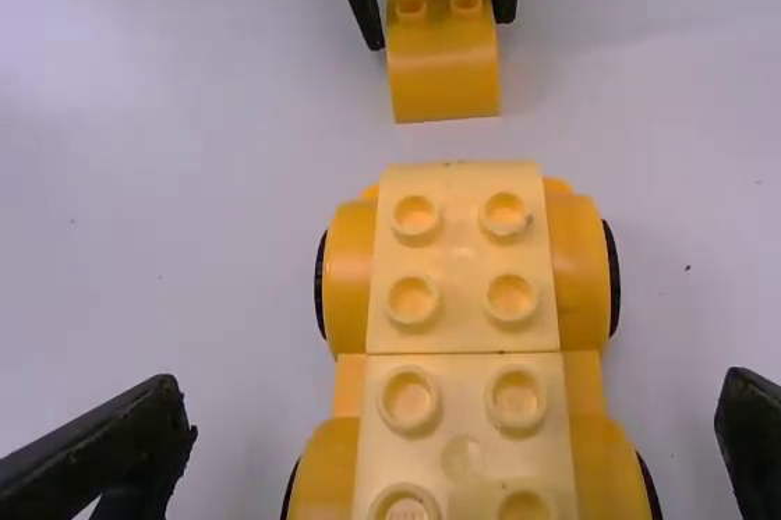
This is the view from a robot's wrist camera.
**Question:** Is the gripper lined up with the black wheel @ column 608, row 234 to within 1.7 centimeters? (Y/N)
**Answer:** N

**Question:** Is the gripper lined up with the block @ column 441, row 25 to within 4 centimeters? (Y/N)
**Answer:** N

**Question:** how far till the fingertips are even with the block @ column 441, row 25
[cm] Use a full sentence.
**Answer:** The forward offset of the block @ column 441, row 25 from the gripper's fingertips along the tool axis is 9.2 centimeters.

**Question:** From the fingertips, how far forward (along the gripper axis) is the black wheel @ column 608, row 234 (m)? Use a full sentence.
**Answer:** Moving straight along its axis, the tool tip reaches the level of the black wheel @ column 608, row 234 after 0.028 meters.

